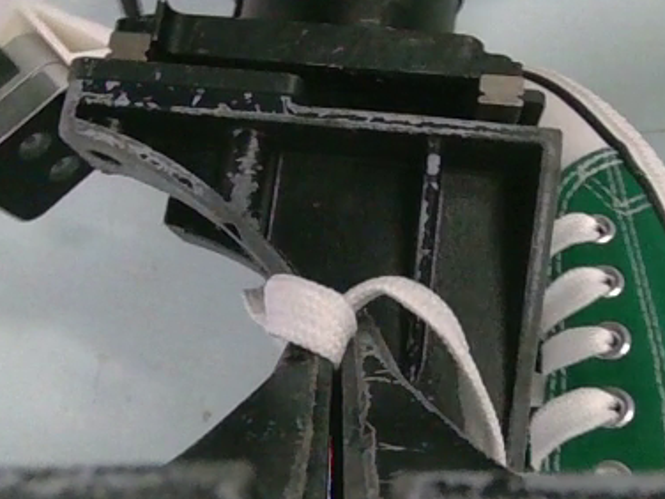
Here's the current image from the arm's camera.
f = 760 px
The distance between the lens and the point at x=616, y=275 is eighteen centimetres.
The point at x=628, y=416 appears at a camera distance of seventeen centimetres.
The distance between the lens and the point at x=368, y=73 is sixteen centimetres.
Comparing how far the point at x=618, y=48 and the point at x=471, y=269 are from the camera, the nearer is the point at x=471, y=269.
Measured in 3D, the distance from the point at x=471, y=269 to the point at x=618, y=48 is fifteen centimetres.
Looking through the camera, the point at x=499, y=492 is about three centimetres away.
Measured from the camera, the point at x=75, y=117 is sixteen centimetres away.
